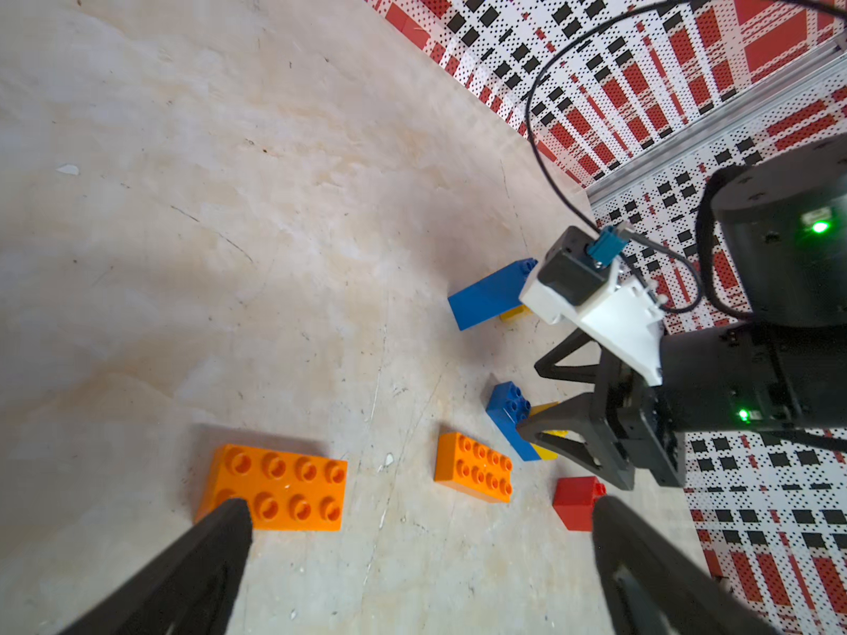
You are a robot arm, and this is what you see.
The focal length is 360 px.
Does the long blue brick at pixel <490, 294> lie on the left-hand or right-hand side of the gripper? right
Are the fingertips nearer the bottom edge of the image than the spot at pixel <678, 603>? no
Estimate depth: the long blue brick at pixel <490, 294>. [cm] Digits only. 30.1
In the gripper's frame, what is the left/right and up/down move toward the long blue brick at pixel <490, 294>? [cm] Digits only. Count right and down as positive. (6.1, 3.5)
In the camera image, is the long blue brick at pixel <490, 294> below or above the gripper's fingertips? above
